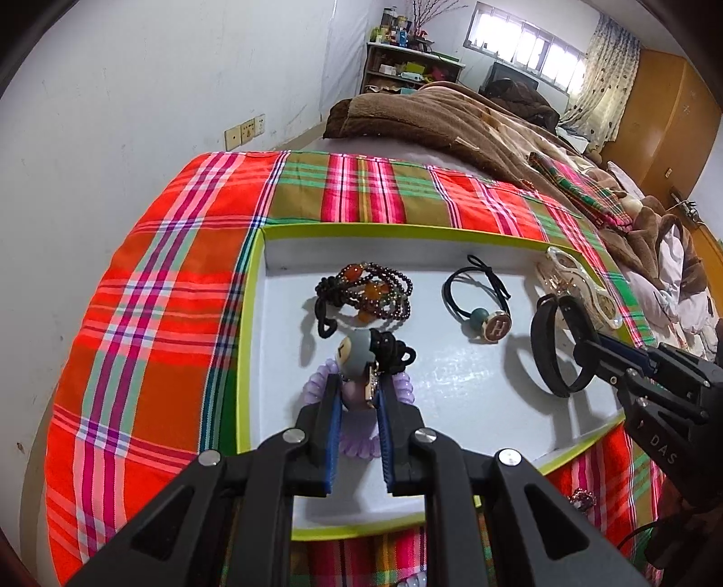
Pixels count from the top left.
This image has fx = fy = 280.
[INFO] real distance pixel (383,82) to pixel (483,208) (centimeters): 216
[INFO] less depth (the grey bead at (362,350) vs the black wristband at (550,350)): grey bead
[INFO] farther one between pixel (552,221) and the plaid cloth at (149,316): pixel (552,221)
[INFO] depth order pixel (541,125) vs pixel (483,208) - farther: pixel (541,125)
